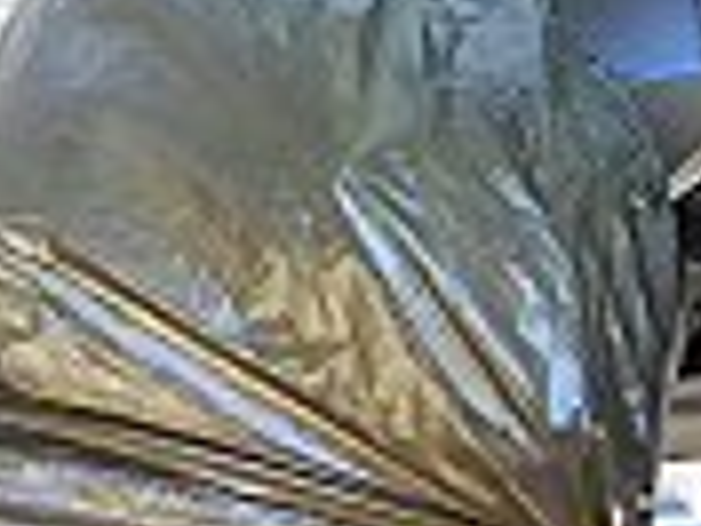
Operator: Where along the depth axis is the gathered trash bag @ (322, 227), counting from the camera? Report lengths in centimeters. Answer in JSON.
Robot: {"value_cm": 14}
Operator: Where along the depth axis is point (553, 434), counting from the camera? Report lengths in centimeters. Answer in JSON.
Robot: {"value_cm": 13}
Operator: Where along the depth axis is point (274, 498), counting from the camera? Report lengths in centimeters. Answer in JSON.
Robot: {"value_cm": 13}
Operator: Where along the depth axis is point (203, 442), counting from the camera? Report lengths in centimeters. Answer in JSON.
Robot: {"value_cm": 13}
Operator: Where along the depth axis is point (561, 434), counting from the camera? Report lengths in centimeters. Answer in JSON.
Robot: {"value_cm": 13}
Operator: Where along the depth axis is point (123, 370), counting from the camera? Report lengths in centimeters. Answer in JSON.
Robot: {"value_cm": 14}
